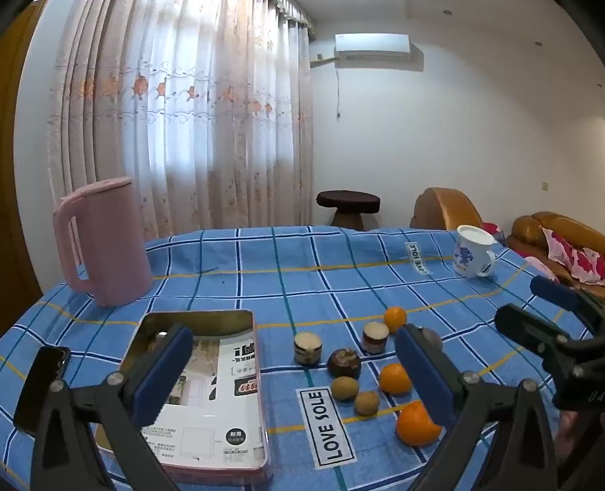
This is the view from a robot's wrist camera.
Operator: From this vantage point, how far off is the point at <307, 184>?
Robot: 2.56m or so.
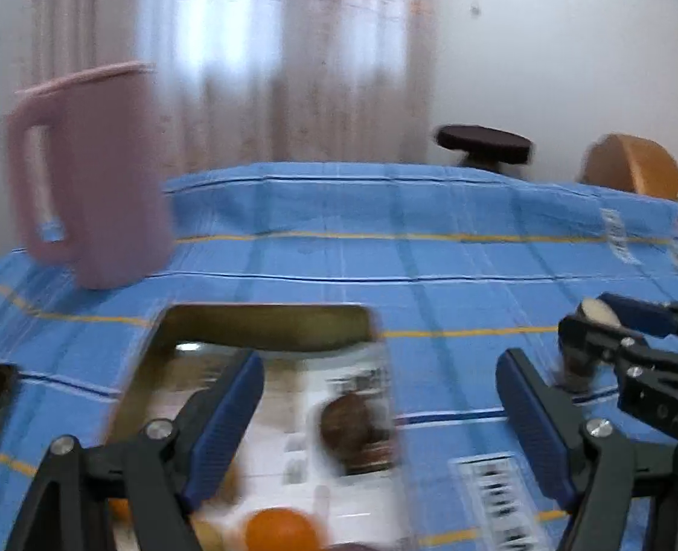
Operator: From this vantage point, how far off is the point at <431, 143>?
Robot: 2.46m or so.
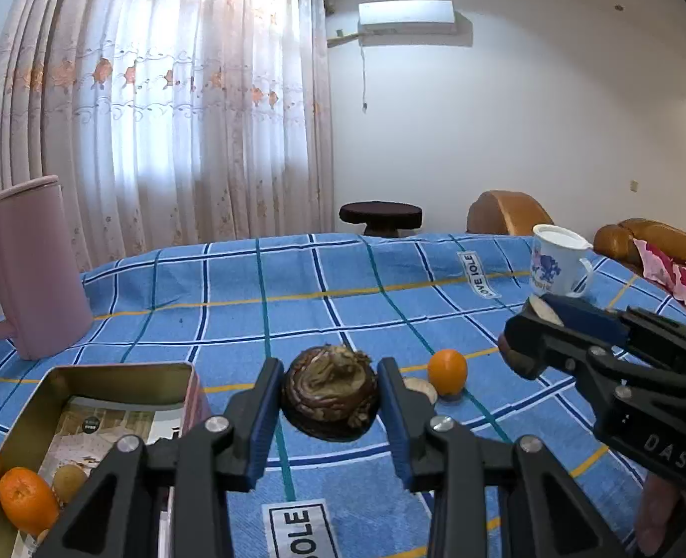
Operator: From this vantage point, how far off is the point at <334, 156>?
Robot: 2.51m or so.
